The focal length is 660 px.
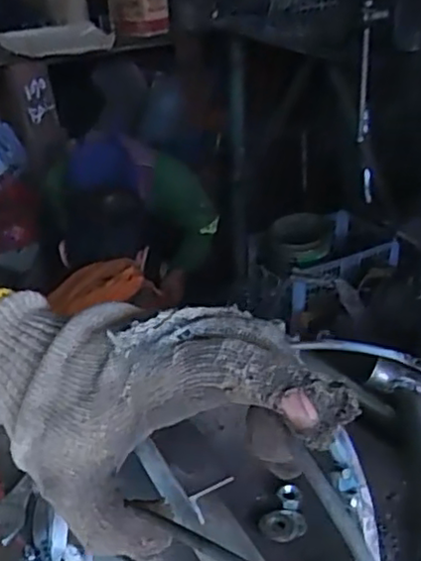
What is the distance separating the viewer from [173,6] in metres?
2.496

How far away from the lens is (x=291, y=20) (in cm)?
180.0

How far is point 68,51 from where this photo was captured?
2.347m

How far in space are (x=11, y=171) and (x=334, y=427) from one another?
2.604 metres

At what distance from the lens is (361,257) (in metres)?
2.070

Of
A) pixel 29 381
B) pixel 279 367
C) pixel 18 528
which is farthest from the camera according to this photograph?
pixel 18 528

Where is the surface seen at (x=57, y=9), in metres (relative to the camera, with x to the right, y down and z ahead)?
(-0.581, -1.005, 2.649)

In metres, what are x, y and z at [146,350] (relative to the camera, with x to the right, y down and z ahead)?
(-0.026, 0.028, 0.261)

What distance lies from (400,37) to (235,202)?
0.902 meters

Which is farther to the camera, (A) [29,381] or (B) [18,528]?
(B) [18,528]

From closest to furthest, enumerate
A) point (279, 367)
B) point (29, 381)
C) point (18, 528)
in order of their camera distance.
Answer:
point (279, 367) < point (29, 381) < point (18, 528)

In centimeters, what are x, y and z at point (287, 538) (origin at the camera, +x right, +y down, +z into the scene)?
(5.2, 17.3, 42.2)

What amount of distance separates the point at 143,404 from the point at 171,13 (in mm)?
2445

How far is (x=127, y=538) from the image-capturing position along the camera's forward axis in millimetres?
257

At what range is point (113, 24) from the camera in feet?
8.299

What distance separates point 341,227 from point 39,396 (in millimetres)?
2016

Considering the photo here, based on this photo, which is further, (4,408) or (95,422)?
(4,408)

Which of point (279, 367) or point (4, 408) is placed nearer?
point (279, 367)

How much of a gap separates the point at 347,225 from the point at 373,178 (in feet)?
1.451

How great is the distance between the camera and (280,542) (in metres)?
0.420

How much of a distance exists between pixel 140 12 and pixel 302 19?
0.913 metres

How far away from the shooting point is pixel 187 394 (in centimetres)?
25.0

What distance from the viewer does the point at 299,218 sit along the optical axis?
2133 mm
